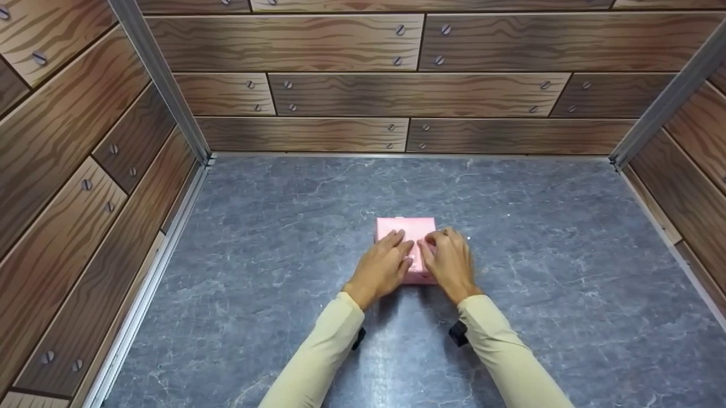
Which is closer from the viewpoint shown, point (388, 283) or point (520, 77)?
point (388, 283)

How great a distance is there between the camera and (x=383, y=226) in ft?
2.116

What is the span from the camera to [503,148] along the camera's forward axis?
86.9 cm

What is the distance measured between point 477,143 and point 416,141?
166 mm

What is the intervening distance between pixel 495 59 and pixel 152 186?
83.4 centimetres

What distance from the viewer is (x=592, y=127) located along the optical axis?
819 millimetres

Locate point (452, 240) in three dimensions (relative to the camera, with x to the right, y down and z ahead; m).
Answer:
(0.175, 0.075, 0.535)

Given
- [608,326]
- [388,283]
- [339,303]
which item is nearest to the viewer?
[339,303]

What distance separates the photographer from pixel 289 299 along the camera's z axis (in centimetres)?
61.9

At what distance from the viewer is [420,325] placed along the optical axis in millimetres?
584

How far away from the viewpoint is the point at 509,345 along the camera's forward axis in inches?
16.67

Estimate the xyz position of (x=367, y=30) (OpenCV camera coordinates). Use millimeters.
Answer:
(35, -351, 647)

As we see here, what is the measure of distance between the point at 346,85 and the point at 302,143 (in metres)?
0.230

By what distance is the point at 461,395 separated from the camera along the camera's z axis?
0.512 m

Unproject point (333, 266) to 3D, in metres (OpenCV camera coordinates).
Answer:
(-0.039, 0.149, 0.661)

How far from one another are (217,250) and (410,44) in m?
0.622

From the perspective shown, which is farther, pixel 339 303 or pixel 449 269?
pixel 449 269

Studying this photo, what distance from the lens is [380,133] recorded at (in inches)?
33.50

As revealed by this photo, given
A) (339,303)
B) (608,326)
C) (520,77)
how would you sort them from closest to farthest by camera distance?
(339,303), (608,326), (520,77)

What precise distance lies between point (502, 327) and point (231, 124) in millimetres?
794

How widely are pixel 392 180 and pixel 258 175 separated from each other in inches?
14.28

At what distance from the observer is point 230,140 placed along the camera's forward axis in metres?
0.905

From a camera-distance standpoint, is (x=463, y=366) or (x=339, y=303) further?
(x=463, y=366)
